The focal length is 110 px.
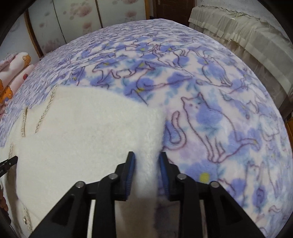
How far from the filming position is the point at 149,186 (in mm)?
101

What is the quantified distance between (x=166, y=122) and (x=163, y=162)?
0.201 ft

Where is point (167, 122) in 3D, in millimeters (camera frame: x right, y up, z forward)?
(27, 4, 145)

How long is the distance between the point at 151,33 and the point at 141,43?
144 millimetres

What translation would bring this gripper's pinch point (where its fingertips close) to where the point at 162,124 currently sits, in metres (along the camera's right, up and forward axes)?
(0.017, 0.039, 0.002)

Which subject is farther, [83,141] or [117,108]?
[117,108]

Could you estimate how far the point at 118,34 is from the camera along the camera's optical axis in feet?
1.425

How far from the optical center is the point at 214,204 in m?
0.046

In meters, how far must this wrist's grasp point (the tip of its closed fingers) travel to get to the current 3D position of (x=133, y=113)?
0.058

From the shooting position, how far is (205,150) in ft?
0.397

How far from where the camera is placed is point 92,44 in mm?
399

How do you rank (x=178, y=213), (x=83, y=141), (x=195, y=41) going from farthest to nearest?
(x=195, y=41)
(x=83, y=141)
(x=178, y=213)

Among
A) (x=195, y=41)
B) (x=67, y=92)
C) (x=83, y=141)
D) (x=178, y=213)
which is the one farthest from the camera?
(x=195, y=41)

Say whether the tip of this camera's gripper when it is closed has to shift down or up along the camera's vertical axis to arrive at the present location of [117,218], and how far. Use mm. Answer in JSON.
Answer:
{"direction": "down", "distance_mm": 61}

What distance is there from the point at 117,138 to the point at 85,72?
0.206m

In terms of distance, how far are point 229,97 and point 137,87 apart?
165 millimetres

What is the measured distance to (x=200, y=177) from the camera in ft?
0.354

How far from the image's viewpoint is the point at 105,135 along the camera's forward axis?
0.131m

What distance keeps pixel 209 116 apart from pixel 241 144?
0.217 feet

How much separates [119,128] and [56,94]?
0.634ft

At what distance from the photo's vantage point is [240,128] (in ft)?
0.410

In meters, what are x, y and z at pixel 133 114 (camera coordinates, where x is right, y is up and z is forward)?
(-0.016, 0.015, 0.142)

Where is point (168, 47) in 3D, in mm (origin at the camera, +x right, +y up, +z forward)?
(62, 230, 267)

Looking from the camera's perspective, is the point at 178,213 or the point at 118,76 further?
the point at 118,76

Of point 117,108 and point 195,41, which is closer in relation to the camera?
point 117,108

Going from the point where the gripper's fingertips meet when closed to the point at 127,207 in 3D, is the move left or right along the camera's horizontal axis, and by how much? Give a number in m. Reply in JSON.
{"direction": "left", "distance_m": 0.021}

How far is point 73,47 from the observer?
528mm
